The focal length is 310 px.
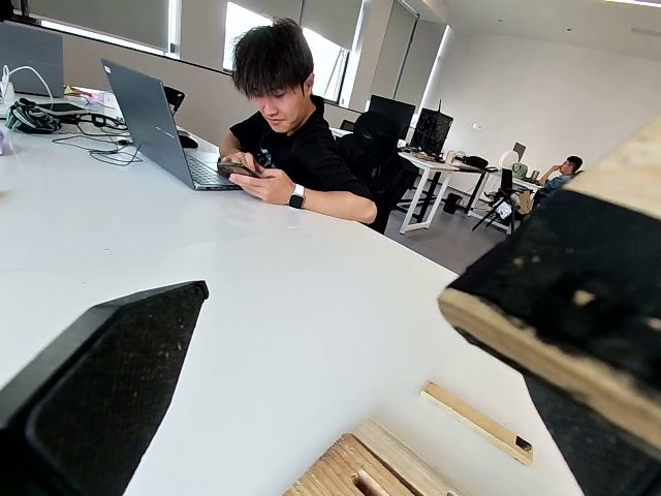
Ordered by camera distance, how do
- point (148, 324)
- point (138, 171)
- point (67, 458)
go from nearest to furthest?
point (67, 458) → point (148, 324) → point (138, 171)

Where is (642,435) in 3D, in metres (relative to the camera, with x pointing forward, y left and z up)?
(0.048, -0.048, -0.026)

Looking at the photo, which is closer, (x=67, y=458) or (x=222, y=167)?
(x=67, y=458)

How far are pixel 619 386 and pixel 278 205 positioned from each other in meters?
0.964

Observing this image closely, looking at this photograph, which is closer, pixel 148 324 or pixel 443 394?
pixel 148 324

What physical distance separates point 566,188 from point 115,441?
0.103 metres

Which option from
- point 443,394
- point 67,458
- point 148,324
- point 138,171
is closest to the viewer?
point 67,458

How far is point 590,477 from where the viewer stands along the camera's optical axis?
62 millimetres

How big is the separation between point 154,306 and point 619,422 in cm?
9.3

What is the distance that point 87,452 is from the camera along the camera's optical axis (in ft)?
0.176

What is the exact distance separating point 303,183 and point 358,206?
0.664 feet

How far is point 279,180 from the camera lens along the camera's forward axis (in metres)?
0.881

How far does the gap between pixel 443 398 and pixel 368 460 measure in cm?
15.3

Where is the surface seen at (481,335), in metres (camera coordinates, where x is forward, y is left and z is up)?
(0.060, -0.027, -0.013)

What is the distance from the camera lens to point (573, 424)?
0.062 m

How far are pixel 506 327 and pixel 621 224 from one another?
0.026 m

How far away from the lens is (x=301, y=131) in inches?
39.15

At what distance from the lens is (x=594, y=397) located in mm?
50

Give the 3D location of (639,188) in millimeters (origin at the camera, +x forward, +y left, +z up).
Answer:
(57, -55, 15)

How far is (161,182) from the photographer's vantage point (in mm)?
861

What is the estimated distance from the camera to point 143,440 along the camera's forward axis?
0.069 metres

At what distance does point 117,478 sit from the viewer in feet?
0.201
